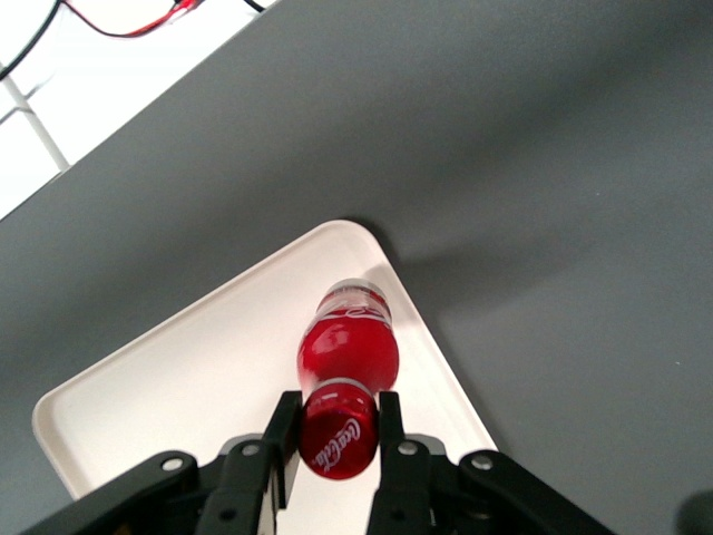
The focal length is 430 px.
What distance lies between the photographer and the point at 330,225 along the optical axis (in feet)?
1.102

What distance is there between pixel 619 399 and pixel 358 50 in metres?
0.331

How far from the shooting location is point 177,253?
1.167 feet

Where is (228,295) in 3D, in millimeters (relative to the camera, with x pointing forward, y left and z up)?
(354, 109, -23)

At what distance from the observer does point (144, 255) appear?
0.360 m

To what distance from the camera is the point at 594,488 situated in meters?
0.336

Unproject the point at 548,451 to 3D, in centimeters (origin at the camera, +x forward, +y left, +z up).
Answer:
(33.8, -14.8, -14.6)

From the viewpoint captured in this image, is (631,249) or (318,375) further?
(631,249)

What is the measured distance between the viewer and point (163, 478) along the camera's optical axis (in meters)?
0.100

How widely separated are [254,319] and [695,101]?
1.184ft

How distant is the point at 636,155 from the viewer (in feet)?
0.997

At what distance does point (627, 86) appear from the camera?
0.981 ft

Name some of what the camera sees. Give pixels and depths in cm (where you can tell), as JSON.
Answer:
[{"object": "coke bottle", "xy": [347, 375]}, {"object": "tray", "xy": [213, 368], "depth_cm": 36.3}]

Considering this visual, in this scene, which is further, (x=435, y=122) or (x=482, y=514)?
(x=435, y=122)

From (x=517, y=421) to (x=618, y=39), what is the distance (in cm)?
29.0

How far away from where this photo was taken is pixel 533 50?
30.4cm

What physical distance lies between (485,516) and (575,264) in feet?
0.877

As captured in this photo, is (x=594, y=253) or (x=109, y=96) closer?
(x=594, y=253)
